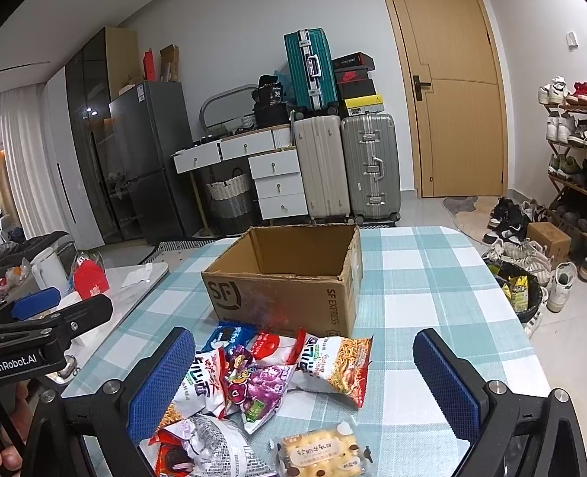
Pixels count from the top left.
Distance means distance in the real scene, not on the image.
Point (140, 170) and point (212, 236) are 3.0ft apart.
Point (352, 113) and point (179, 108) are 5.1ft apart.
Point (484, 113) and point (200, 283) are 8.3ft apart.
